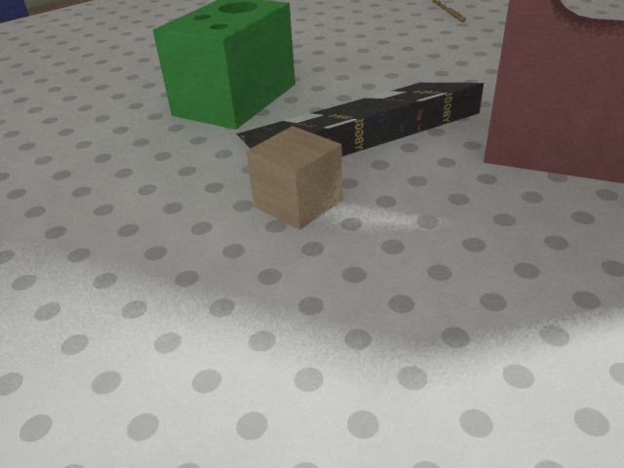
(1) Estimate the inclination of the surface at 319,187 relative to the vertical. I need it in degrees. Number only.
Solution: 0
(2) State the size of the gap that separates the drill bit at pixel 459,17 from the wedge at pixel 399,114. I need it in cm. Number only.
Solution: 13.5
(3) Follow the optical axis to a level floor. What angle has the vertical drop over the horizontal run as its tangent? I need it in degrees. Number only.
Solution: 38
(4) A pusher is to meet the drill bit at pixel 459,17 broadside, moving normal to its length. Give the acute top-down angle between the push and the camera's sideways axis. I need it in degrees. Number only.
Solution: 10
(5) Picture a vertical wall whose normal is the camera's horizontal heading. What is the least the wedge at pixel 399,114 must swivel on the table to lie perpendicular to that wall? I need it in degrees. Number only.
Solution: 64
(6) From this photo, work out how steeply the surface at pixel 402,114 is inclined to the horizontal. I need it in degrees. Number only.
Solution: 90
